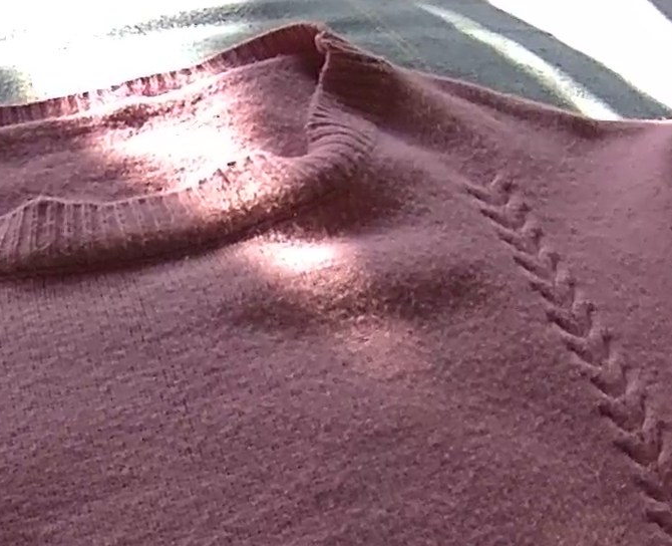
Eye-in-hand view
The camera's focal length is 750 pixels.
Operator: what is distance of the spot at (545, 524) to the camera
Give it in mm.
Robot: 172 millimetres
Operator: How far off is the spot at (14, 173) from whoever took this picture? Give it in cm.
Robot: 22.9 centimetres
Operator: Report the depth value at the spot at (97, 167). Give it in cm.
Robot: 23.8 centimetres
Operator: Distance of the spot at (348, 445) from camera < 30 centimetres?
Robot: Yes
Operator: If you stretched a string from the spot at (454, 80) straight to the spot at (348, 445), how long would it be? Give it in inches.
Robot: 6.9 inches
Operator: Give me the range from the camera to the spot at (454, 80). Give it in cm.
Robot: 29.6 centimetres
